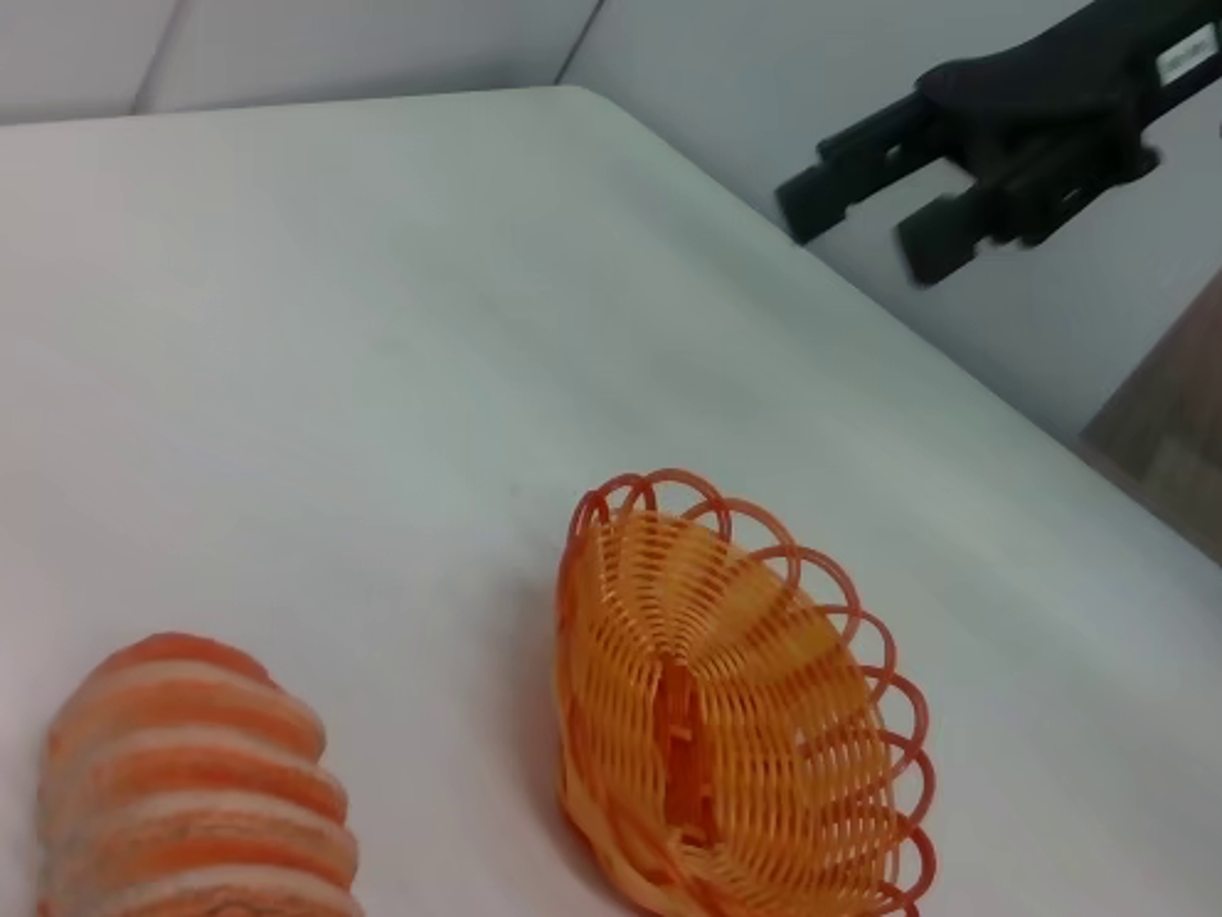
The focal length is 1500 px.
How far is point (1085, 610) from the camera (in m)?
0.735
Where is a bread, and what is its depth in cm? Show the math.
Pixel: (188, 817)
Edge pixels: (38, 797), (346, 797)
Size in the image = 346 - 38 = 308 px
Real size ≈ 6.5 cm
Distance from the camera = focal length · real size / size in the image = 1500 · 6.5 / 308 = 31.7 cm
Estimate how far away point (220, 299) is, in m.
0.557
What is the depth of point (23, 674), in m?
0.377
